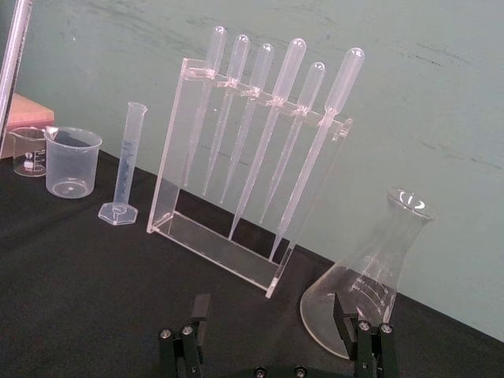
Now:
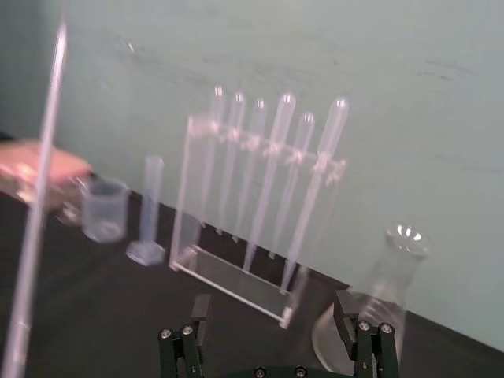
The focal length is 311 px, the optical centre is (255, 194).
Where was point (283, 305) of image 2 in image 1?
[271, 276]
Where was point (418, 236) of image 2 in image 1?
[420, 204]
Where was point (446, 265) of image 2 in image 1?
[418, 250]
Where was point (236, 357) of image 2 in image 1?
[221, 326]
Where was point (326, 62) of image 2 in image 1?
[319, 35]
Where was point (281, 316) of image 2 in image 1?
[267, 286]
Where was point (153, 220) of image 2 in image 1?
[130, 177]
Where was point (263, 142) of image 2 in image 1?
[264, 93]
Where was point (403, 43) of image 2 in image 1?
[398, 22]
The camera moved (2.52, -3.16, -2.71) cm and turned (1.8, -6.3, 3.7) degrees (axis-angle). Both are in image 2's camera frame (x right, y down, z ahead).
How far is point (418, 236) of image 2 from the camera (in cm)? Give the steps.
In image 1: (420, 204)
Lens distortion: small
Corrected for the turn = (420, 204) rotated by (-1.8, 6.3, -3.7) degrees = (468, 202)
Shift in x = 468 - 418 = 50 px
Pixels from centre = 468 - 255 = 213 px
Depth = (focal length * move right - pixels from centre * move ahead) / shift = (311 * 2.52 - 213 * (-2.71)) / 50 = (783.72 - (-577.23)) / 50 = 1360.95 / 50 = 27.2 cm
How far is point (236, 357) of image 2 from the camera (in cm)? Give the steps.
In image 1: (221, 326)
Lens distortion: small
Corrected for the turn = (221, 326) rotated by (-1.8, 6.3, -3.7) degrees = (264, 338)
Shift in x = 264 - 236 = 28 px
Pixels from centre = 264 - 255 = 9 px
Depth = (focal length * move right - pixels from centre * move ahead) / shift = (311 * 2.52 - 9 * (-2.71)) / 28 = (783.72 - (-24.39)) / 28 = 808.11 / 28 = 28.9 cm
